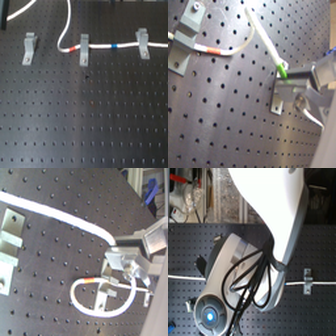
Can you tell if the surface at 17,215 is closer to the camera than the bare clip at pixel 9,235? no
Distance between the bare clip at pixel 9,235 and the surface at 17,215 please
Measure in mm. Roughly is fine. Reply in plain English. The distance separating the bare clip at pixel 9,235 and the surface at 17,215 is roughly 37mm.
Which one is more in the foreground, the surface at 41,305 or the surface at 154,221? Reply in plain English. Measured from the camera, the closer of the surface at 41,305 and the surface at 154,221 is the surface at 41,305.
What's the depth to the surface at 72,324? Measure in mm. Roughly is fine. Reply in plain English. The surface at 72,324 is at a depth of 244mm.
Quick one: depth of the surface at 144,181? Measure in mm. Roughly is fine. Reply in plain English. From the look of it, the surface at 144,181 is 1042mm from the camera.
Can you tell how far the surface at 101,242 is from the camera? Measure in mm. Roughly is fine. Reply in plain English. From the viewpoint of this photo, the surface at 101,242 is 288mm away.
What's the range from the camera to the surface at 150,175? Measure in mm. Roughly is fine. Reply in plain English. Along the camera's viewing axis, the surface at 150,175 is 1013mm out.
